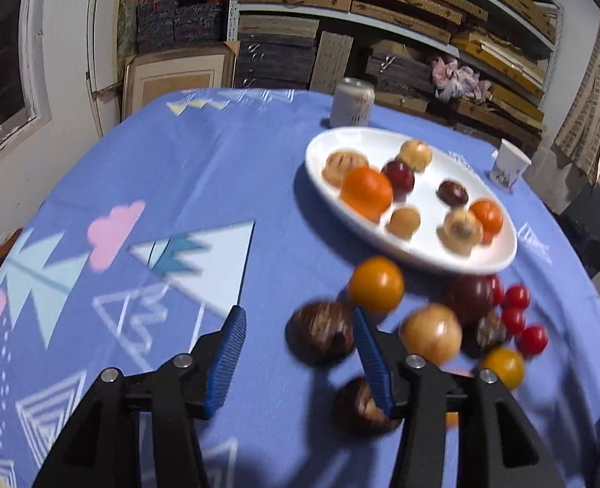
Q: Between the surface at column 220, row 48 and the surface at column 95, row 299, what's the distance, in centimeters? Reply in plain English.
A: I'd say 129 centimetres.
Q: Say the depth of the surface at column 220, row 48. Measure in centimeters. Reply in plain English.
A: 94 centimetres, roughly.
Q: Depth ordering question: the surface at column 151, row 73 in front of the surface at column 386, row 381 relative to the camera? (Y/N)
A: N
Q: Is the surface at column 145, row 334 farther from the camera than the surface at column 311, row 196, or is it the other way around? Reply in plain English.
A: The surface at column 311, row 196.
